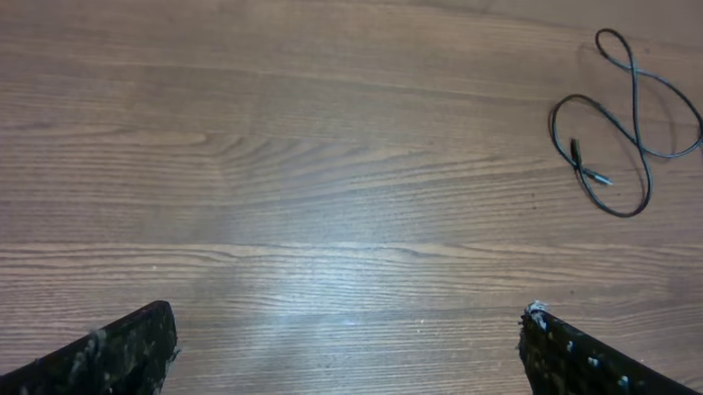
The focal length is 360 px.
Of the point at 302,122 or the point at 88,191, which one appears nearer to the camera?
the point at 88,191

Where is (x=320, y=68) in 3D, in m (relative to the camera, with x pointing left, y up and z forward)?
(0.042, 0.166, 0.457)

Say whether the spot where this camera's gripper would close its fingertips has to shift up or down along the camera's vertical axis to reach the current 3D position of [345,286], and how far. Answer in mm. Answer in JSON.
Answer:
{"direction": "down", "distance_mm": 59}

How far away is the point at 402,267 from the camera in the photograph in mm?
395

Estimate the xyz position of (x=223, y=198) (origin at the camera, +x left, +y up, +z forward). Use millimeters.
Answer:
(136, 0, 374)

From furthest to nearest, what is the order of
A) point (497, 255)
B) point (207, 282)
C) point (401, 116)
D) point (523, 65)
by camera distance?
point (523, 65), point (401, 116), point (497, 255), point (207, 282)

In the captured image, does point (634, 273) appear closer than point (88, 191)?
No

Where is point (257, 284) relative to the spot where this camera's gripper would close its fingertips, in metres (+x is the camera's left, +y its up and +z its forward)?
(0.093, -0.052, 0.258)

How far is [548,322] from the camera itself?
8.4 centimetres

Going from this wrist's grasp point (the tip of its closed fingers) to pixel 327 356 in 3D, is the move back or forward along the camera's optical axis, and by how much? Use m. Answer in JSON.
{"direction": "forward", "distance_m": 0.252}

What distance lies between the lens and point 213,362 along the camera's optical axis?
0.32 meters

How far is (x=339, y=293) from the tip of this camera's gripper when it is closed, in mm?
282

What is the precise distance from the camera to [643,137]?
558 millimetres

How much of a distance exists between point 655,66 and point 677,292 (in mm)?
403

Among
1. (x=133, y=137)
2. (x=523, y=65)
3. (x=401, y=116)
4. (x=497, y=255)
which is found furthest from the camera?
(x=523, y=65)

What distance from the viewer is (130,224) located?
345mm

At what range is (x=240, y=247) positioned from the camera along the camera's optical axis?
362mm

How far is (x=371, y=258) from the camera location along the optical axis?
39.0 cm

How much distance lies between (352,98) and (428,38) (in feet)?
0.55

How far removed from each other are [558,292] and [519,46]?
377mm

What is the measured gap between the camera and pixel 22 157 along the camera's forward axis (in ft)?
1.12

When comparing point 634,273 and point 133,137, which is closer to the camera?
point 133,137

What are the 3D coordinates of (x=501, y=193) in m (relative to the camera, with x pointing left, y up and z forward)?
(-0.191, 0.006, 0.458)

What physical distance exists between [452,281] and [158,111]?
376mm

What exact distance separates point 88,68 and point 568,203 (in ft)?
1.99

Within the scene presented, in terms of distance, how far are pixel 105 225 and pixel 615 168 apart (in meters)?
0.65

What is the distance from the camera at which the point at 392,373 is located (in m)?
0.36
